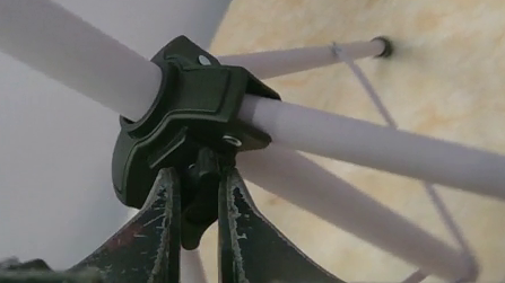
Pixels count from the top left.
Suppose the black clamp near (189, 136) is rotated so it points at the silver leg near (276, 168). Does it then point right or left in the camera's view?
=> right
If things can only be pushed rightward in the camera's view, which of the black clamp near (189, 136) or the silver leg near (276, 168) should be pushed to widen the gap between them?
=> the silver leg
